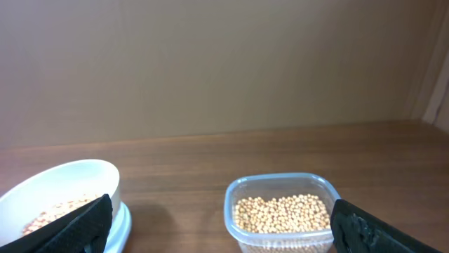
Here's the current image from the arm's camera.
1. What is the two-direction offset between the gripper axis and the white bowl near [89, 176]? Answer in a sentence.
It's 0.235 meters left and 0.175 meters down in the gripper's frame.
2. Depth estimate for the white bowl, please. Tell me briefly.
Maybe 0.398 meters.
